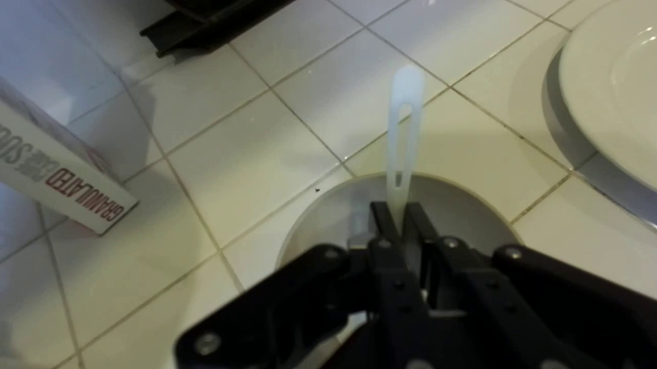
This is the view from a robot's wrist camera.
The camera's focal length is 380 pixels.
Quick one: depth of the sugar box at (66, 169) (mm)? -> 251
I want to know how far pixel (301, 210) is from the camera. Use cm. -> 28.1
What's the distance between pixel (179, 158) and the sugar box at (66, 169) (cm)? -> 9.2
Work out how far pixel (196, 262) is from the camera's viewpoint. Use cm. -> 27.5
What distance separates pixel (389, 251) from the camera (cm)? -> 12.4
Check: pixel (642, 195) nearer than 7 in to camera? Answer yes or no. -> no
